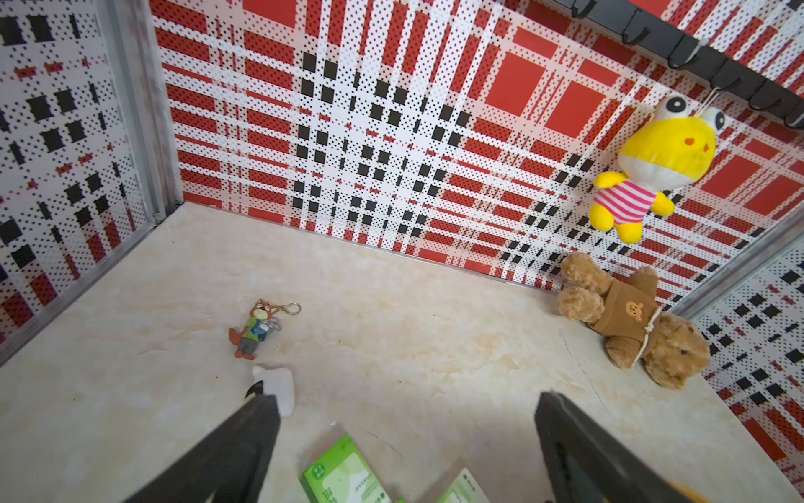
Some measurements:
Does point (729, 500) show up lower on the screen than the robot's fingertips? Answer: yes
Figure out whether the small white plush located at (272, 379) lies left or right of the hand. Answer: left
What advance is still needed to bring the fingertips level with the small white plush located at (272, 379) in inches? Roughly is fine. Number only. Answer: 6
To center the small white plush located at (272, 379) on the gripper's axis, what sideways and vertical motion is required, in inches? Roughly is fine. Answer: left by 6, down by 7
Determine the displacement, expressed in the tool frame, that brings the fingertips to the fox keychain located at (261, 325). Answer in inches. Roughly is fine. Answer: left by 7, down by 6, forward by 9
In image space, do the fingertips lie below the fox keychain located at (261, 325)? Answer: yes
